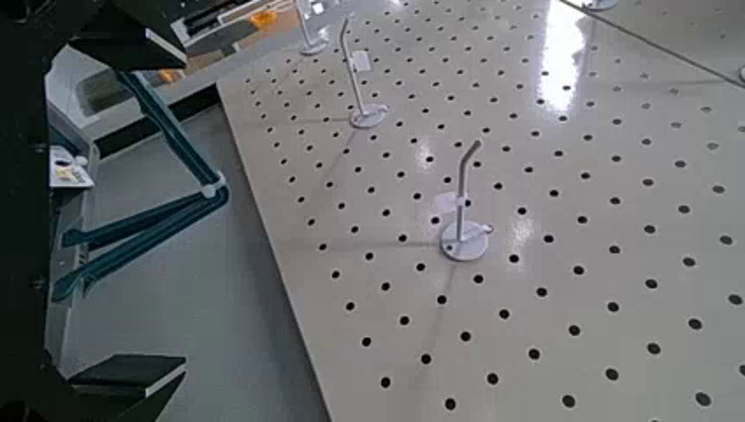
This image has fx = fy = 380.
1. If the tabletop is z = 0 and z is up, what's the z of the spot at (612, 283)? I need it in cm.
0.0
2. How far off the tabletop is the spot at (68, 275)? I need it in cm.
7.6
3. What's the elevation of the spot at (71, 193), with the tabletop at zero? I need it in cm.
6.7
